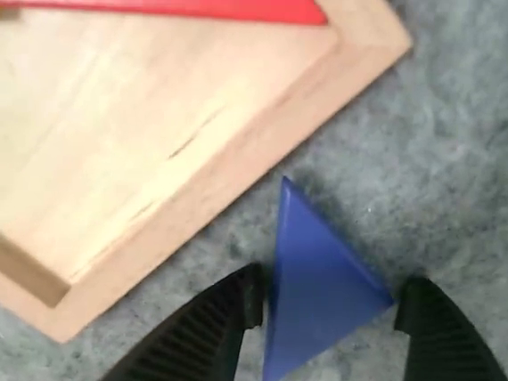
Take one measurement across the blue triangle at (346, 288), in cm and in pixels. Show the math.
Actual size ≈ 3.2 cm
Edges: (272, 281), (389, 293)
Size in the image = √((389 - 272)² + (293 - 281)²) = 118 px
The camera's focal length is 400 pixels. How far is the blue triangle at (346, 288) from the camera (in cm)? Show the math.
Depth = focal length · actual size / size in the image = 400 · 3.2 / 118 = 10.8 cm
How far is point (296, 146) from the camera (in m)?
0.101
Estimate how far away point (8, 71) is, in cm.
9.1
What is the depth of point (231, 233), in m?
0.111
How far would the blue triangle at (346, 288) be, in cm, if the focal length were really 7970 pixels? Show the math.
Depth = focal length · actual size / size in the image = 7970 · 3.2 / 118 = 216.1 cm
